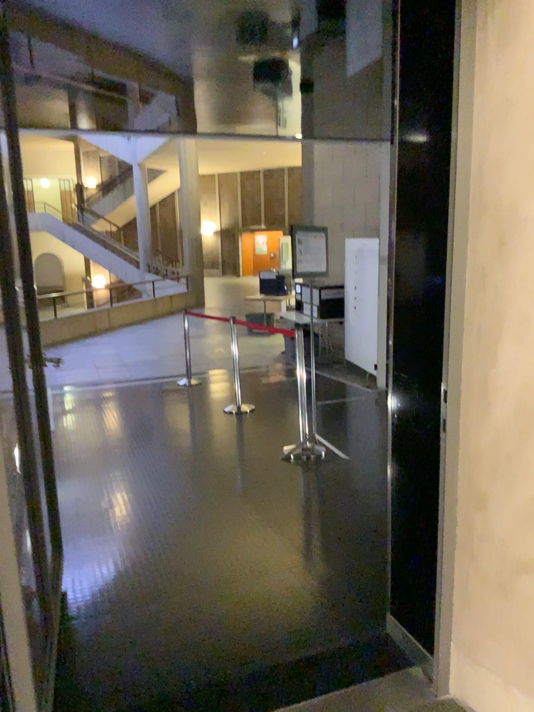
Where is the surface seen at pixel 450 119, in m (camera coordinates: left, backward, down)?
(-0.53, -1.70, -0.66)

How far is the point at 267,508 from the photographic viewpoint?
363 centimetres

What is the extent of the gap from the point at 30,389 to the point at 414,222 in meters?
1.52

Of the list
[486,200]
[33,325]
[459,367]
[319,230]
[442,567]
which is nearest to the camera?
[486,200]

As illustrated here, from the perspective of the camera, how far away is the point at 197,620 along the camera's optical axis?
249cm

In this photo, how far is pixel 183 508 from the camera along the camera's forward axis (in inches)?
141

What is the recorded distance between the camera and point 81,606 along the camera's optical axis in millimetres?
2572

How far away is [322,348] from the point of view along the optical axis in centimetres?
468

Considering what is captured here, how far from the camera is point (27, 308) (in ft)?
7.04

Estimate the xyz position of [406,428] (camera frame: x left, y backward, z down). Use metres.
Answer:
(-0.51, -2.16, 0.29)

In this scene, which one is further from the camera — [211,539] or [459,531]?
[211,539]

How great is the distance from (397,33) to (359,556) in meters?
2.31

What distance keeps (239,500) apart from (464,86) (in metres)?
2.81

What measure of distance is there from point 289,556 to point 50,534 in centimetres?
123

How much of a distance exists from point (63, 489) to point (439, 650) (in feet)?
6.19

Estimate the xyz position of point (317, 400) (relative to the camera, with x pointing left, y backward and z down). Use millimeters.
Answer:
(-407, -4680, 416)

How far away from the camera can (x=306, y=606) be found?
2555mm

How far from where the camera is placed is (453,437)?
6.04ft

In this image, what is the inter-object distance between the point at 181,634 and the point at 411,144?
207 cm

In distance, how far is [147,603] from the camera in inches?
103

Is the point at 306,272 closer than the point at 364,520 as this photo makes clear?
No

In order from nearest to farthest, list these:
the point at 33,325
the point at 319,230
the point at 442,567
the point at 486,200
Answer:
the point at 486,200
the point at 442,567
the point at 33,325
the point at 319,230

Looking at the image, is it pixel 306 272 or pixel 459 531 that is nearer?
pixel 459 531
